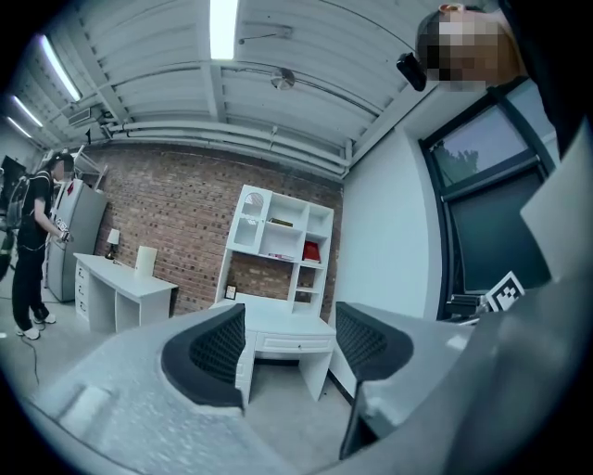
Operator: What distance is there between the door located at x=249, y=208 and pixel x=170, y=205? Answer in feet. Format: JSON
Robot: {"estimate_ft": 3.5}
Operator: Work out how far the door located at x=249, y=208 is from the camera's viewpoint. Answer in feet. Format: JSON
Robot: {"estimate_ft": 4.3}
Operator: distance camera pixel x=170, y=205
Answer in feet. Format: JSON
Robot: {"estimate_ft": 4.5}
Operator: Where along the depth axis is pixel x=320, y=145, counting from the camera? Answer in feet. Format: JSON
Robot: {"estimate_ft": 5.9}
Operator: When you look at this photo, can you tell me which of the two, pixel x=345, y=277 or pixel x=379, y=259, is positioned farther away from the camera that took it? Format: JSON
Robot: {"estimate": "pixel x=345, y=277"}
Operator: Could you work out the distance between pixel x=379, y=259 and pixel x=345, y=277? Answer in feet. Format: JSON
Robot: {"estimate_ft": 1.8}
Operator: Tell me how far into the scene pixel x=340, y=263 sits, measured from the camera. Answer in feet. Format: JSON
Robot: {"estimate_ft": 5.7}
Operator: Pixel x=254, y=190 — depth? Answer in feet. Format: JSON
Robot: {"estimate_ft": 4.4}
